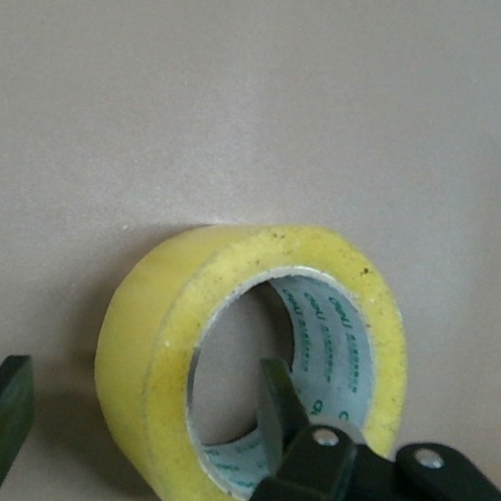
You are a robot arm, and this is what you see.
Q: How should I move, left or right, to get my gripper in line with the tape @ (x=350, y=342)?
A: right
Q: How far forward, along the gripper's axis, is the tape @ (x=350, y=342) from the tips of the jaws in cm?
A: about 3.5 centimetres
